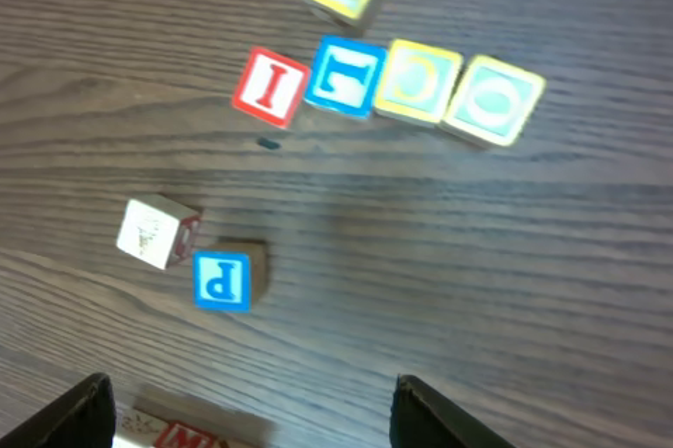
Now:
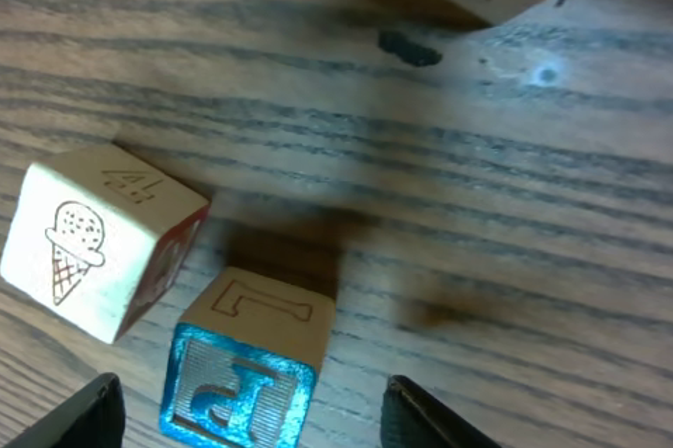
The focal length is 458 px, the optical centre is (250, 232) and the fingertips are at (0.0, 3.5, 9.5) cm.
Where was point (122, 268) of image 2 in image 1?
[166, 235]
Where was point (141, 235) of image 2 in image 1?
[173, 220]
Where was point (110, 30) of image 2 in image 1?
[156, 148]
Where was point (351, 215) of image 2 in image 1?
[260, 211]
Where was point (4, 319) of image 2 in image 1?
[107, 289]
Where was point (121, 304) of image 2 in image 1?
[167, 250]
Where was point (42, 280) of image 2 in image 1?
[134, 245]
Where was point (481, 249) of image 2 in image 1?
[310, 218]
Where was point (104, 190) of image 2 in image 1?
[158, 207]
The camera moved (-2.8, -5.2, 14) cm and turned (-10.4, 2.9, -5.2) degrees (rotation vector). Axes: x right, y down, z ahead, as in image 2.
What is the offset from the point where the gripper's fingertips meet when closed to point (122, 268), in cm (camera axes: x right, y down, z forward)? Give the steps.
In image 1: (166, 235)
Lens distortion: small
Corrected for the turn = (166, 235) rotated by (10.4, -2.9, 5.2) degrees = (144, 142)
Shift in y = 142 - 268 = -126 px
Pixels from centre = 142 - 232 = -90 px
Depth = (focal length * move down - pixels from centre * move ahead) / shift = (458 * (-5.2) - (-90) * 14) / (-126) = (-2381.6 - (-1260)) / (-126) = -1121.6 / (-126) = 8.9 cm
Right of the camera = (x - centre x) * depth / focal length = (122 - 250) * 8.9 / 458 = -2.5 cm
Down from the camera = (y - centre y) * depth / focal length = (268 - 232) * 8.9 / 458 = 0.7 cm
Offset = (right, down, depth) - fingertips = (-2.5, 0.7, 8.9) - (0.0, 3.5, 9.5) = (-2.5, -2.8, -0.6) cm
If I closed now, would that point be between the fingertips? no
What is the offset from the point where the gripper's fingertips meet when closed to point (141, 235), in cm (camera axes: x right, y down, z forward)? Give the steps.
In image 1: (173, 220)
Lens distortion: small
Corrected for the turn = (173, 220) rotated by (10.4, -2.9, 5.2) degrees = (152, 127)
Shift in y = 127 - 235 = -108 px
Pixels from centre = 127 - 232 = -105 px
Depth = (focal length * move down - pixels from centre * move ahead) / shift = (458 * (-5.2) - (-105) * 14) / (-108) = (-2381.6 - (-1470)) / (-108) = -911.6 / (-108) = 8.4 cm
Right of the camera = (x - centre x) * depth / focal length = (141 - 250) * 8.4 / 458 = -2.0 cm
Down from the camera = (y - centre y) * depth / focal length = (235 - 232) * 8.4 / 458 = 0.1 cm
Offset = (right, down, depth) - fingertips = (-2.0, 0.1, 8.4) - (0.0, 3.5, 9.5) = (-2.0, -3.4, -1.1) cm
If I closed now, would that point be between the fingertips? no
